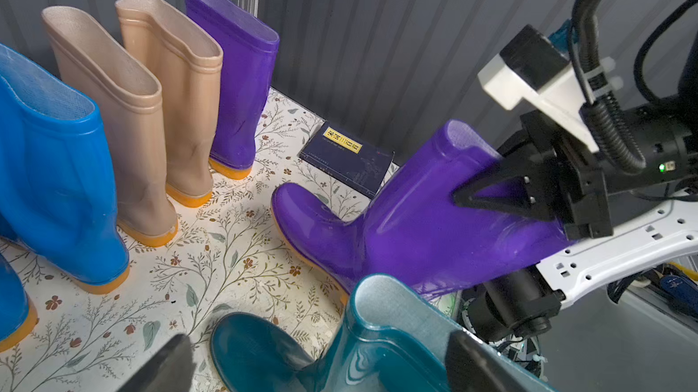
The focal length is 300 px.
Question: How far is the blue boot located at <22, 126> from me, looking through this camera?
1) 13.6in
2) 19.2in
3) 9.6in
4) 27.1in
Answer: 3) 9.6in

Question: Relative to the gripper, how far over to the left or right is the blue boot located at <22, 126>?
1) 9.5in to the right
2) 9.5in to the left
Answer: 2) 9.5in to the left

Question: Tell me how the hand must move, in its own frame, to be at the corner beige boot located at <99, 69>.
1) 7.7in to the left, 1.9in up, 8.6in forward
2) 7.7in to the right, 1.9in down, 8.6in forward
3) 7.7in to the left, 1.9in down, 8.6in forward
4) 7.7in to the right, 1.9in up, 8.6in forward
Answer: 1) 7.7in to the left, 1.9in up, 8.6in forward

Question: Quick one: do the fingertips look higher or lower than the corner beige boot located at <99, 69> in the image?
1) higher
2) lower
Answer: 2) lower

